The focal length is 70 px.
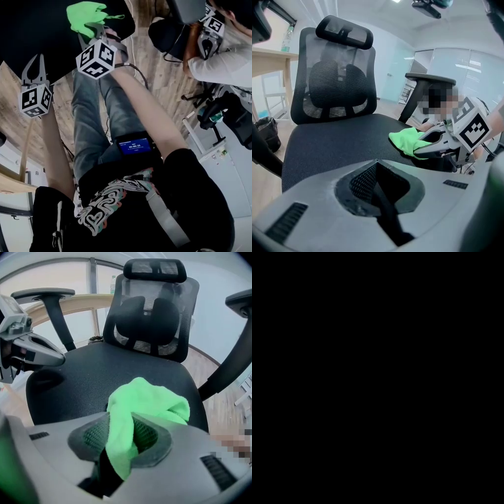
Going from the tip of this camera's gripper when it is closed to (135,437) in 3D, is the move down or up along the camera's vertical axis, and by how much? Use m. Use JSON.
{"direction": "down", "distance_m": 0.036}

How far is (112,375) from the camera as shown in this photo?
184 millimetres

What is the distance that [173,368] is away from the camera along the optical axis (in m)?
0.228

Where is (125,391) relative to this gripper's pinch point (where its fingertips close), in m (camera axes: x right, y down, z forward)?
(0.013, -0.027, 0.016)

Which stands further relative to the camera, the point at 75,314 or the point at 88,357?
the point at 75,314

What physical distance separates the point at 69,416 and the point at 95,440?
0.066 m

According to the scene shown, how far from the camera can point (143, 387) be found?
0.130m

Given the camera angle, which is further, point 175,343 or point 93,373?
point 175,343

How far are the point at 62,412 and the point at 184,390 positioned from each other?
0.252 m

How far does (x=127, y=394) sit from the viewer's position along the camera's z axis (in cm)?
12.0

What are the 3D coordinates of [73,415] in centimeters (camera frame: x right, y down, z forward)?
(-8.4, 6.2, 9.6)

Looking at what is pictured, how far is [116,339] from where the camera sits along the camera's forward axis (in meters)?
0.406

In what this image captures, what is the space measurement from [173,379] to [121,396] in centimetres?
15.0

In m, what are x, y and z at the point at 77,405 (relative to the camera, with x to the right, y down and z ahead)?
(-0.084, 0.049, 0.111)

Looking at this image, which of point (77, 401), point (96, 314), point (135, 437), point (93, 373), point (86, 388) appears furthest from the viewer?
point (96, 314)

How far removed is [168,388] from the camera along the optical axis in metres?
0.155

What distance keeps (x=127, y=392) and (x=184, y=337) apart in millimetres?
352

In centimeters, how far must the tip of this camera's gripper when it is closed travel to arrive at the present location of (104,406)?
2.5

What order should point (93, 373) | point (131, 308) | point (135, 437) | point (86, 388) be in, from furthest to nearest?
point (131, 308)
point (93, 373)
point (86, 388)
point (135, 437)

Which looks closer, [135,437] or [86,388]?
[135,437]

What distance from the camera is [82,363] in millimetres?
206

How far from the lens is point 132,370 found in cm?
20.7

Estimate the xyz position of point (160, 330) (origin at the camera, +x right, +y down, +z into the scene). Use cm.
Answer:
(16.2, -22.1, 29.4)

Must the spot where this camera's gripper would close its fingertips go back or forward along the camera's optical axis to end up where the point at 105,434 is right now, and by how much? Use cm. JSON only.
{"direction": "back", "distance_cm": 2.5}

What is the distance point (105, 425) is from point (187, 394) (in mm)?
175

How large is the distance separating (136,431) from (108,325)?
47.1 cm

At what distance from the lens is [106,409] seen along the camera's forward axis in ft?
0.393
